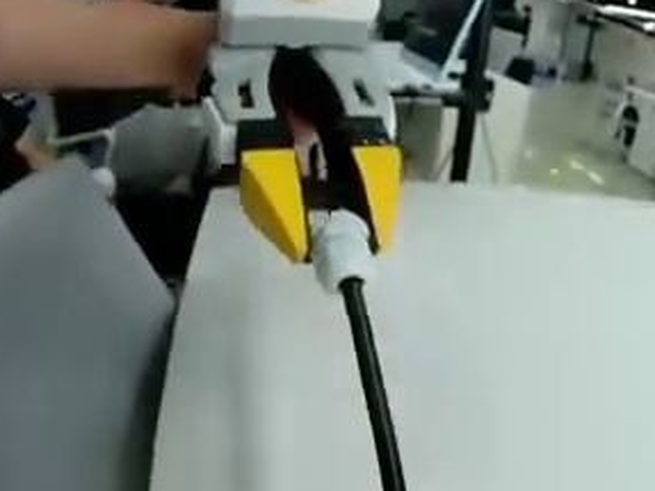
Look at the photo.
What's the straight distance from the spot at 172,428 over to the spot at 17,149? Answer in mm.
1000 millimetres.
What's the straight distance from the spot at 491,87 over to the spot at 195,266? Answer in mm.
584 millimetres.
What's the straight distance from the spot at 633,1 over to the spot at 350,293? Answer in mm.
6604 millimetres.
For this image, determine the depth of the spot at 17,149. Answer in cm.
96.8 centimetres.
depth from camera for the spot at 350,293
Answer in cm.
15.7 centimetres.
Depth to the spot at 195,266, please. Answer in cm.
47.8 centimetres.
